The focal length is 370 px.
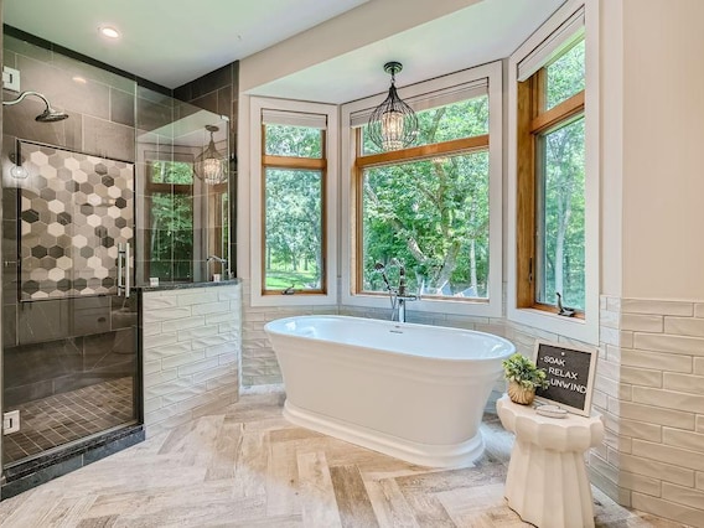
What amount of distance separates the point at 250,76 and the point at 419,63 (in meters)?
1.49

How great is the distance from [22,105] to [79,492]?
99.9 inches

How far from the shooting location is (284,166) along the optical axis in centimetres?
353

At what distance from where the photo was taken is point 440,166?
10.4 ft

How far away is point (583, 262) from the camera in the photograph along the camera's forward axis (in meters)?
2.23

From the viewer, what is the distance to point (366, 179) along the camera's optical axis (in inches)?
139

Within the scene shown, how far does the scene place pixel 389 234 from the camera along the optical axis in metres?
3.42

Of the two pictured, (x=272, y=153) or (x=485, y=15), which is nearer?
(x=485, y=15)

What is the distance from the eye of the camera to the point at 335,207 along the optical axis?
11.6 ft

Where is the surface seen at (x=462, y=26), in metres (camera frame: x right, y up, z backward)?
(0.71, 1.52, -2.40)

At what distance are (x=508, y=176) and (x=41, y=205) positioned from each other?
3.44 meters

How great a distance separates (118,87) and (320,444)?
128 inches

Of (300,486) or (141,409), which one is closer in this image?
(300,486)

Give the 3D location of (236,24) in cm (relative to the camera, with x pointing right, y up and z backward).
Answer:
(-87, 180, -281)

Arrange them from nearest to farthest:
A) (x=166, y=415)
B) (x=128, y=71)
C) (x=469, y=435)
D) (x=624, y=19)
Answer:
(x=624, y=19) → (x=469, y=435) → (x=166, y=415) → (x=128, y=71)

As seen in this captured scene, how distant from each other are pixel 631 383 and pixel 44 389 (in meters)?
3.70

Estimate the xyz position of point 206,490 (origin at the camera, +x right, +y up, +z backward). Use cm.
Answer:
(-74, -115, -191)

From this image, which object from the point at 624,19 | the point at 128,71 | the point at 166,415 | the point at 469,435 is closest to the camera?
the point at 624,19

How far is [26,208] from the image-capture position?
2667 millimetres

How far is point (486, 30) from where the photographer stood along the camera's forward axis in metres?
2.44

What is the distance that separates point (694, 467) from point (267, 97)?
12.3ft

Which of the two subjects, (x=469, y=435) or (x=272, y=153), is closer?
(x=469, y=435)

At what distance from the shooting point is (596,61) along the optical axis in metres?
1.89
